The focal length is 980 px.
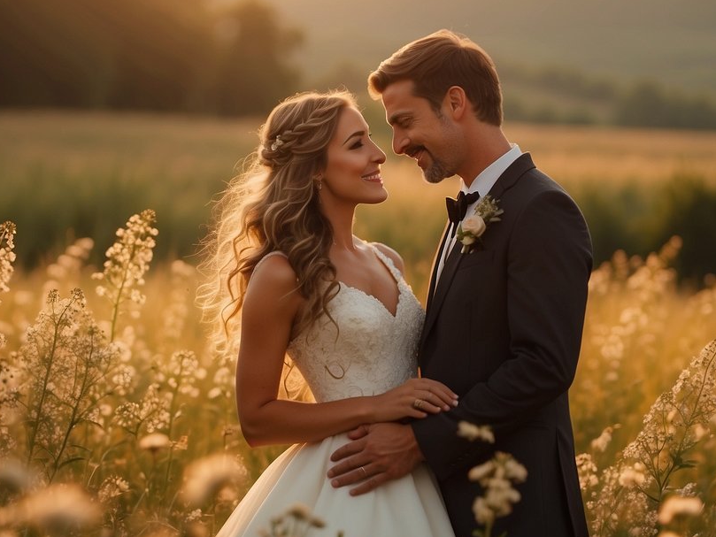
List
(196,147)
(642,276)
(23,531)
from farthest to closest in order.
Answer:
(196,147) → (642,276) → (23,531)

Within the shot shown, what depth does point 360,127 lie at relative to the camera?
14.0 feet

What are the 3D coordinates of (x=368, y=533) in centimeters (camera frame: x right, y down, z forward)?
(4, 95, 351)

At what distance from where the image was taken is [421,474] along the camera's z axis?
3.82 m

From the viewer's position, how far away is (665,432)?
12.5ft

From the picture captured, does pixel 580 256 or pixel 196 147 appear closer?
pixel 580 256

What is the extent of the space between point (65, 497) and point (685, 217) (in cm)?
1764

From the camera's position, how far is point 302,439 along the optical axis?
388cm

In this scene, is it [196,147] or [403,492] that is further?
[196,147]

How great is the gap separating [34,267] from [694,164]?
1694 centimetres

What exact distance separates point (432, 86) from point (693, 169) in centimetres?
1790

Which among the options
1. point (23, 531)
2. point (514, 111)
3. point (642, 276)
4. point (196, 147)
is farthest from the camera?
point (514, 111)

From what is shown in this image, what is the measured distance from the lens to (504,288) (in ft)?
12.2

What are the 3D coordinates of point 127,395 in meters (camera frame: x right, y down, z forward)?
(-1.53, 0.84, 6.43)

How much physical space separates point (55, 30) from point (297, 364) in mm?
50365

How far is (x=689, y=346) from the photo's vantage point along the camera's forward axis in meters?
7.68

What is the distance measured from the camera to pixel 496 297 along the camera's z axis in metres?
3.72

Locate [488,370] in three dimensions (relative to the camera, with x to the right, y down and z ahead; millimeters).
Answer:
(497, 387, 3724)

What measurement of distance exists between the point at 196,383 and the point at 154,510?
242cm

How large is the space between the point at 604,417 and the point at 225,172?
16491mm

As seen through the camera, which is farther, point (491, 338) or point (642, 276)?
point (642, 276)

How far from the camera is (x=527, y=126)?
187 feet

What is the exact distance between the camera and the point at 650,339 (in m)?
7.20
